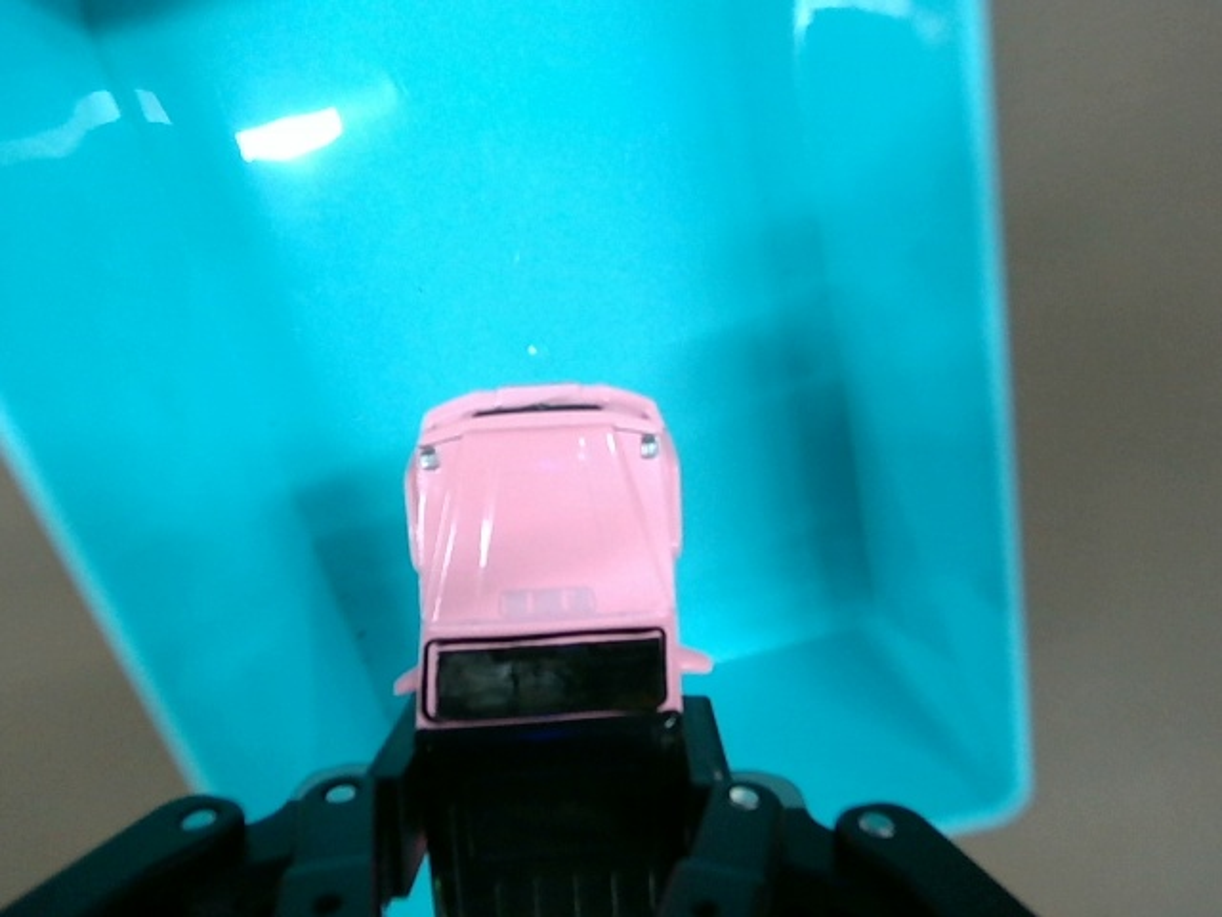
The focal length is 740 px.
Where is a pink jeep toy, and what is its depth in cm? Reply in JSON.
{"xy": [545, 524], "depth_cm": 14.0}
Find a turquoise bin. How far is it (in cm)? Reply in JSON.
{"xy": [294, 224], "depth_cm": 25.4}
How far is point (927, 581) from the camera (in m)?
0.252
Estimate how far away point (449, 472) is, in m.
0.141
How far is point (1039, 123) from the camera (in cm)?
25.3
